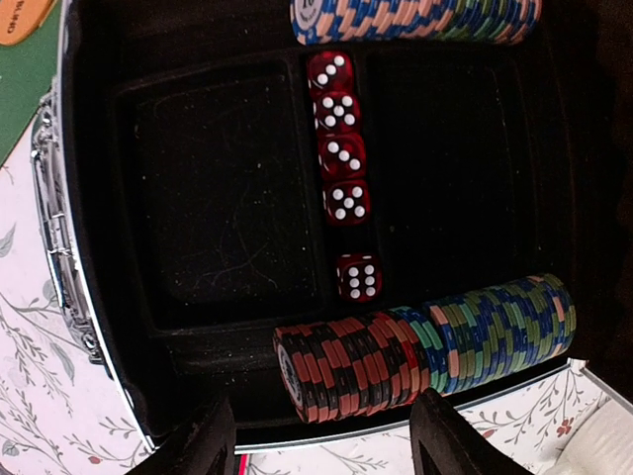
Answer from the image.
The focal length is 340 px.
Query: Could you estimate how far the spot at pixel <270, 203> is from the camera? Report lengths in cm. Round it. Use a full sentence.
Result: The depth at the spot at pixel <270, 203> is 13 cm.
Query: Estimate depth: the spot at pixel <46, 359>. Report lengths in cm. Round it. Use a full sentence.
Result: From the lens, the spot at pixel <46, 359> is about 14 cm away.
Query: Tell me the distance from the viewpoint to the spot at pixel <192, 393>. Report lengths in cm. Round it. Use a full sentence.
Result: The spot at pixel <192, 393> has a depth from the camera of 13 cm.
